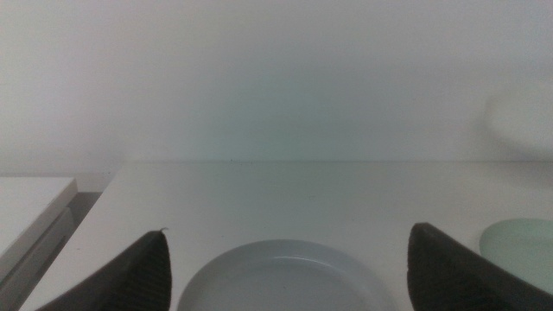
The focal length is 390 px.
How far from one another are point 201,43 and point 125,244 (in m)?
0.305

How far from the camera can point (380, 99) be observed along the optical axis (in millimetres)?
625

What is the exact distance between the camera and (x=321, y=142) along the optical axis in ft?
2.139

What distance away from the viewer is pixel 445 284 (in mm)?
96

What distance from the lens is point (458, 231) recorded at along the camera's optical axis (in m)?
0.470

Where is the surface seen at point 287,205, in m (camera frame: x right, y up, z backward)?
(0.009, -0.064, -0.525)

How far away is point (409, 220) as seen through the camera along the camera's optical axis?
0.490 metres

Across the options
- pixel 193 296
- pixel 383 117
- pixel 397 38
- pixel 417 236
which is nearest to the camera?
pixel 417 236

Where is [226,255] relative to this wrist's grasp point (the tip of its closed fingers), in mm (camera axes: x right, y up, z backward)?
(-58, -69, -271)

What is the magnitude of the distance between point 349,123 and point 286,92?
0.385 feet

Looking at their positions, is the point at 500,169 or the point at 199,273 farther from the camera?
the point at 500,169

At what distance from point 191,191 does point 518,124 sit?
0.537 meters

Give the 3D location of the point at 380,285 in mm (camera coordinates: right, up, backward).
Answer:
(94, -120, -368)

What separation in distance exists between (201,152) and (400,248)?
0.358 metres

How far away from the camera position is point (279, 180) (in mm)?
589

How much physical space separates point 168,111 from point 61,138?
0.182 metres

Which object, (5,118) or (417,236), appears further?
(5,118)

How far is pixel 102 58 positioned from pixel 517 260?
0.599m

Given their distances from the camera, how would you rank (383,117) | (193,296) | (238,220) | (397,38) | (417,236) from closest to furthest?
(417,236) < (193,296) < (238,220) < (397,38) < (383,117)

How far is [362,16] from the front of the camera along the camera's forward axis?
1.875 ft

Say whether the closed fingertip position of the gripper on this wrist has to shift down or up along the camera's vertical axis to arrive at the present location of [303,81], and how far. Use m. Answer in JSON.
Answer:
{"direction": "up", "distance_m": 0.147}

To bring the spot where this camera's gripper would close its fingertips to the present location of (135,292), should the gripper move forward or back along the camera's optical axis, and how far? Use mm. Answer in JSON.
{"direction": "back", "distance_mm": 25}

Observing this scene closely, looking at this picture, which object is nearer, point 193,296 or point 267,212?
point 193,296

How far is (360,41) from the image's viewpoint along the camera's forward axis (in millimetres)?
586

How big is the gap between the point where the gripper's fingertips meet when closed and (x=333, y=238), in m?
0.347

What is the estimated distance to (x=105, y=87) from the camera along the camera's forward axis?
1.972 feet

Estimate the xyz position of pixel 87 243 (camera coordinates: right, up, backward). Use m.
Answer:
(-0.216, -0.096, -0.439)
